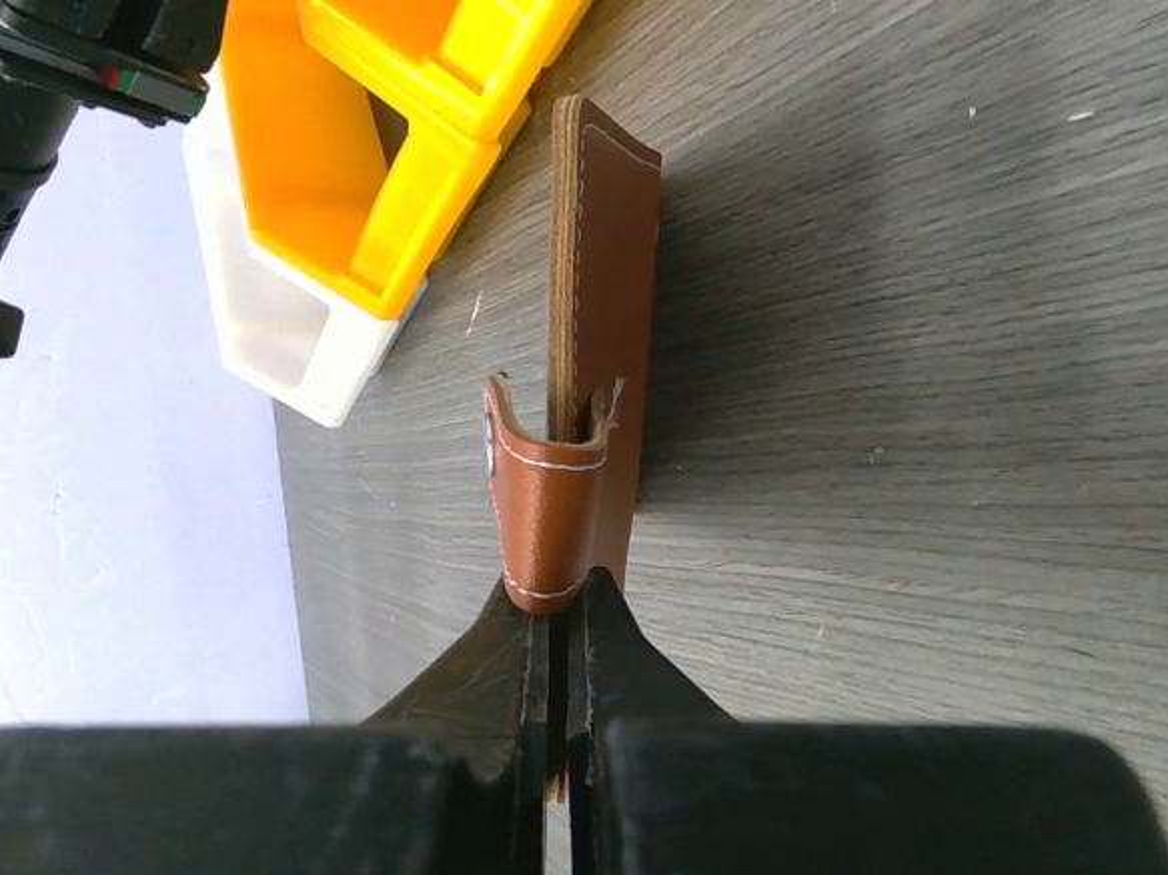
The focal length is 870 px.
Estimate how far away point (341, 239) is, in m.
0.36
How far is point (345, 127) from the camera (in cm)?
38.3
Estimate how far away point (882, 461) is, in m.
0.20
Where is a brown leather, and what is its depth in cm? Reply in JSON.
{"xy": [561, 479], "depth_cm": 11.0}
